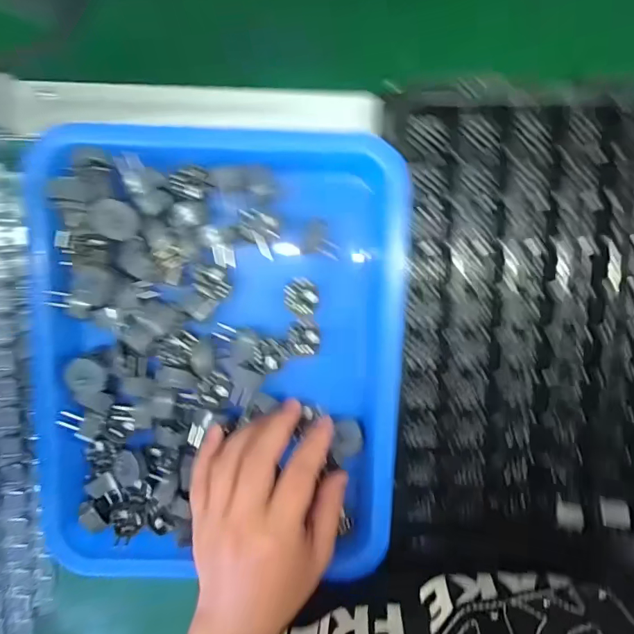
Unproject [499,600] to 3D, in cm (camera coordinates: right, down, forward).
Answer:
(11.1, 17.2, 27.5)

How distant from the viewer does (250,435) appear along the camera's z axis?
32.5 centimetres

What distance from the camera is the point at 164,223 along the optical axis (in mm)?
318

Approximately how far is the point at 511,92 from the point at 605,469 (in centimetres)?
29.3

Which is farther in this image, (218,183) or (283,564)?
(218,183)

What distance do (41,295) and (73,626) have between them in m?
1.546

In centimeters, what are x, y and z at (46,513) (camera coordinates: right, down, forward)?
(-20.7, 15.0, 34.6)

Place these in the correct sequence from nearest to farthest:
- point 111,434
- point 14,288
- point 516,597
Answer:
point 516,597
point 14,288
point 111,434

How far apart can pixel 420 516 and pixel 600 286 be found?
0.726 feet

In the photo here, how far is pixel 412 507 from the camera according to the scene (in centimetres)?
35.7

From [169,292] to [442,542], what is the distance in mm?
283

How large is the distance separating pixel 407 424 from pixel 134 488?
8.82 inches

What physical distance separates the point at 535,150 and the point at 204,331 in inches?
10.81

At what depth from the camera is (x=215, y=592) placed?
311mm

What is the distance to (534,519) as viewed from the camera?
1.163 ft

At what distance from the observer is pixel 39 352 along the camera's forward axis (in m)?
0.325

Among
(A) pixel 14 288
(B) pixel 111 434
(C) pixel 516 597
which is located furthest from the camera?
(B) pixel 111 434

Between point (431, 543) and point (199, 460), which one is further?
point (431, 543)

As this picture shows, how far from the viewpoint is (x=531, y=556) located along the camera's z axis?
348mm

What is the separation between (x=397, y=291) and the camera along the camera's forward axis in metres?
0.325

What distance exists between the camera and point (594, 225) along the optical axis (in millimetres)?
327

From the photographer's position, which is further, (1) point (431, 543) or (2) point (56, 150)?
(1) point (431, 543)

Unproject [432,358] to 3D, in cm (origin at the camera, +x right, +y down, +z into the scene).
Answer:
(9.2, 3.3, 35.9)
